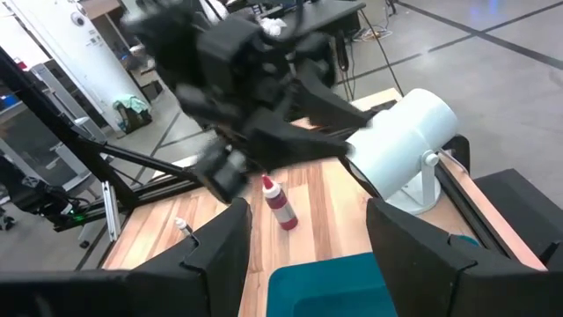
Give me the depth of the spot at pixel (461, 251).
6.5 cm
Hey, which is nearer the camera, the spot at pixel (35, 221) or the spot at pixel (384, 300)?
the spot at pixel (384, 300)
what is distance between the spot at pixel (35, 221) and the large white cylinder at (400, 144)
389.2 cm
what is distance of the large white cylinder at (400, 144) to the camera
38.0 cm
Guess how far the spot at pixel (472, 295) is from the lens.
5.5 cm
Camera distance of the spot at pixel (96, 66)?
383.5 cm
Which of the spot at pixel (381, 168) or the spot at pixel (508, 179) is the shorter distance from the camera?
the spot at pixel (381, 168)
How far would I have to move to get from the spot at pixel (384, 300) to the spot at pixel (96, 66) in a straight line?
461.4 cm
